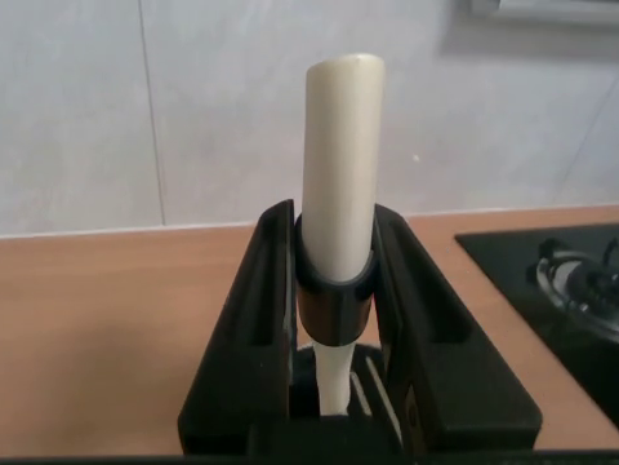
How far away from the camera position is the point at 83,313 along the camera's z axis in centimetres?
53.4

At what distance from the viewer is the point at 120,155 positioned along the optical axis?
615mm

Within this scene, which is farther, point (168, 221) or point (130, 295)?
point (168, 221)

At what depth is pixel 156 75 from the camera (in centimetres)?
55.7

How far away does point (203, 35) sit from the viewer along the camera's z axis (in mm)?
538

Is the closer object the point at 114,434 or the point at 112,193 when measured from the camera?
the point at 114,434

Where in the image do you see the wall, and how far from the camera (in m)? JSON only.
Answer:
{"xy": [43, 116], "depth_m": 0.556}

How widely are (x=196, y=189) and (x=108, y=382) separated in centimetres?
33.0

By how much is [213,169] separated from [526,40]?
52.4 cm

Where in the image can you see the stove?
[611,291]

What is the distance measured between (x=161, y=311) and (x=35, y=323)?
152 mm

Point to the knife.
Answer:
[339, 154]

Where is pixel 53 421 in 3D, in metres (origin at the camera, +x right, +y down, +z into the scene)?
(-0.261, 0.193, 0.413)

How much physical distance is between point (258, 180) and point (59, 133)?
0.971 feet

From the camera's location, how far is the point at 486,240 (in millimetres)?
693

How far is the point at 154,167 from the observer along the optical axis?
640mm

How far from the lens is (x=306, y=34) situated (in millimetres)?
554

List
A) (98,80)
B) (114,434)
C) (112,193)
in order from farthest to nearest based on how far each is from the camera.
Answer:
(112,193), (98,80), (114,434)

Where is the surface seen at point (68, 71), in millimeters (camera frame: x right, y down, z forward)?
(-310, -207, 530)

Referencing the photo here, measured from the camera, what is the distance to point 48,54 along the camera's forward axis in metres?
0.513
